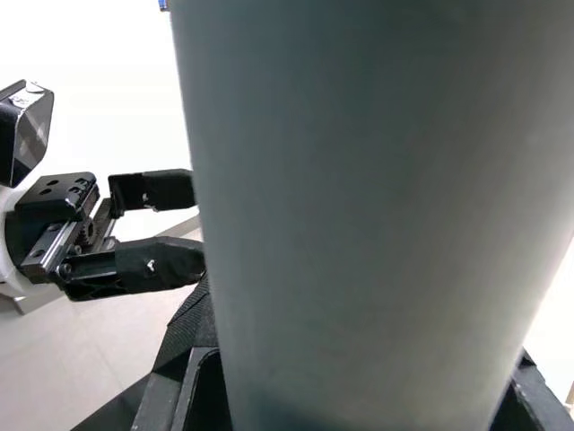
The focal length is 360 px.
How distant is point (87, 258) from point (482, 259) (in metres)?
0.17

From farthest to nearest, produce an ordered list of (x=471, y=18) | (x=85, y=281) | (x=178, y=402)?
(x=85, y=281), (x=178, y=402), (x=471, y=18)

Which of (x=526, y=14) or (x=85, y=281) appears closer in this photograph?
(x=526, y=14)

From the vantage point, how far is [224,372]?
0.212ft

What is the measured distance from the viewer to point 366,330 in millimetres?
51

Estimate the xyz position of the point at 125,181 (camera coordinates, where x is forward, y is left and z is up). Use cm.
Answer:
(21.1, 9.5, 1.7)

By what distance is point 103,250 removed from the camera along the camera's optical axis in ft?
0.55

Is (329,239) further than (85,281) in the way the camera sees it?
No

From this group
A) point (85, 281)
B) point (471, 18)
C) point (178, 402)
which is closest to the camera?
point (471, 18)

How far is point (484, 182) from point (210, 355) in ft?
0.17

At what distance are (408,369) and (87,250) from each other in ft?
0.55

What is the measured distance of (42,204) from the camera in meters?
0.17

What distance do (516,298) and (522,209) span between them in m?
0.01

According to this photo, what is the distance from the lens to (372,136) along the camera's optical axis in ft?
0.13

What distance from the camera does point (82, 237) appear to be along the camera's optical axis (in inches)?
7.00

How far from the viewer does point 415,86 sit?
3.9cm

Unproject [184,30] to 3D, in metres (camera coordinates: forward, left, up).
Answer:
(0.047, 0.013, 0.024)

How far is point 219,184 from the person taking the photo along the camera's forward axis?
5.2cm

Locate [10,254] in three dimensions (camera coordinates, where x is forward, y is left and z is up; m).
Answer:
(0.168, 0.128, -0.020)

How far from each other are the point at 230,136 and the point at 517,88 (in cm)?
3.4

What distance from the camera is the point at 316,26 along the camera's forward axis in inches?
1.51

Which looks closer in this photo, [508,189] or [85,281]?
[508,189]

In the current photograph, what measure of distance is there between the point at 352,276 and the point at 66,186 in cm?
17.7
